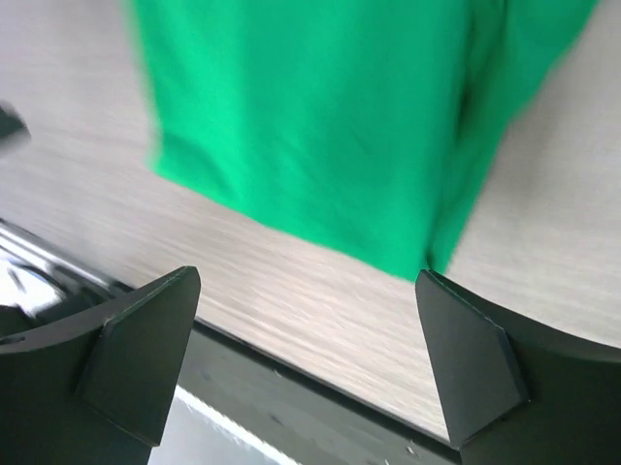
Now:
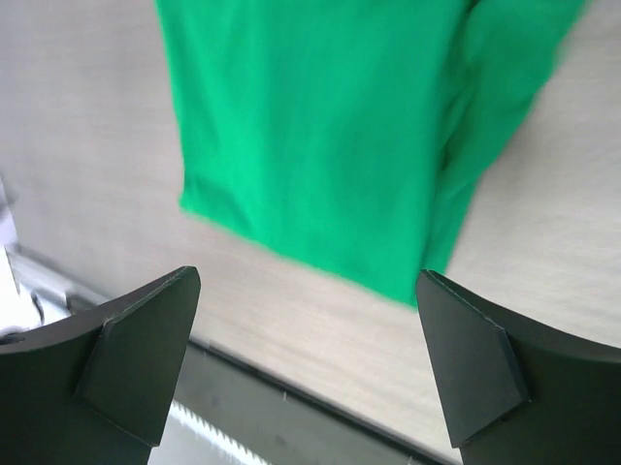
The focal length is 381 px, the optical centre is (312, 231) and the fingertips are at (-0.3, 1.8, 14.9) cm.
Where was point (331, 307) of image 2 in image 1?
[327, 283]
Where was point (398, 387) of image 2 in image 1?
[398, 369]
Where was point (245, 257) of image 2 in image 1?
[232, 227]
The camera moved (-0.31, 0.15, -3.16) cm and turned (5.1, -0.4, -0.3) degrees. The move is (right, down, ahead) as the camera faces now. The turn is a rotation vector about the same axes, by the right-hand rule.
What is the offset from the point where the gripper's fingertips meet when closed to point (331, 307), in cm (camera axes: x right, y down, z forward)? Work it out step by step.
In image 1: (327, 283)
Lens distortion: small
With the camera's turn undone = (327, 283) rotated by (-5.1, 0.4, 0.3) degrees = (330, 318)
Shift in y = 318 - 307 = 11 px
Pixels from centre = 318 - 231 = 87 px
Depth = (focal length × move down - pixels from centre × move ahead) / shift = (381 × 0.15 - 87 × (-3.16)) / 11 = (57.15 - (-274.92)) / 11 = 332.07 / 11 = 30.2 cm
Right of the camera = (x - centre x) × depth / focal length = (331 - 312) × 30.2 / 381 = 1.5 cm
Down from the camera = (y - centre y) × depth / focal length = (307 - 231) × 30.2 / 381 = 6.0 cm
From the fingertips = (right, down, depth) - fingertips = (1.5, 6.0, 30.2) - (-0.3, 1.8, 14.9) = (1.8, 4.2, 15.3) cm
Would closing now pinch that exact spot? no
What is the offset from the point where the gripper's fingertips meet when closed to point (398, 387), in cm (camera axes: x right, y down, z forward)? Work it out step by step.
In image 1: (398, 369)
Lens distortion: small
With the camera's turn undone = (398, 369) rotated by (-5.1, 0.4, 0.3) degrees = (403, 409)
Shift in y = 409 - 387 = 22 px
Pixels from centre = 409 - 231 = 178 px
Depth = (focal length × move down - pixels from centre × move ahead) / shift = (381 × 0.15 - 178 × (-3.16)) / 22 = (57.15 - (-562.48)) / 22 = 619.63 / 22 = 28.2 cm
Right of the camera = (x - centre x) × depth / focal length = (398 - 312) × 28.2 / 381 = 6.4 cm
Down from the camera = (y - centre y) × depth / focal length = (387 - 231) × 28.2 / 381 = 11.5 cm
From the fingertips = (right, down, depth) - fingertips = (6.4, 11.5, 28.2) - (-0.3, 1.8, 14.9) = (6.7, 9.7, 13.3) cm
Would closing now pinch that exact spot? no
